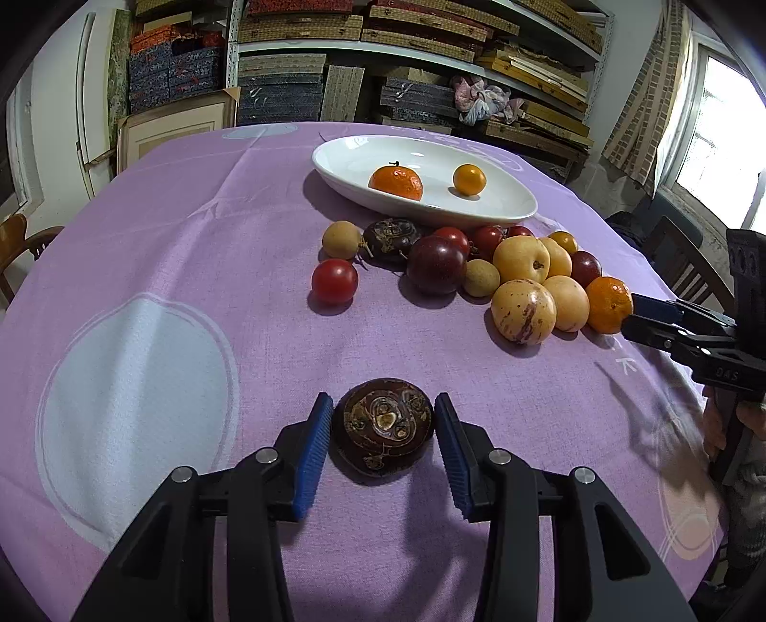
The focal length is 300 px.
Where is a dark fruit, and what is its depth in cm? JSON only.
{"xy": [437, 262], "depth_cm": 17.3}
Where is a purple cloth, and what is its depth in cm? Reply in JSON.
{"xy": [171, 294], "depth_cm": 16.1}
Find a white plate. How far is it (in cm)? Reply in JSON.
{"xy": [347, 162], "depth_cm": 31.7}
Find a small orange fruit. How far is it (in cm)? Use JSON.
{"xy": [610, 296], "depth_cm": 17.8}
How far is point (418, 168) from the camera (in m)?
0.356
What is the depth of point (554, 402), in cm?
15.4
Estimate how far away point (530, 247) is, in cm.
18.8
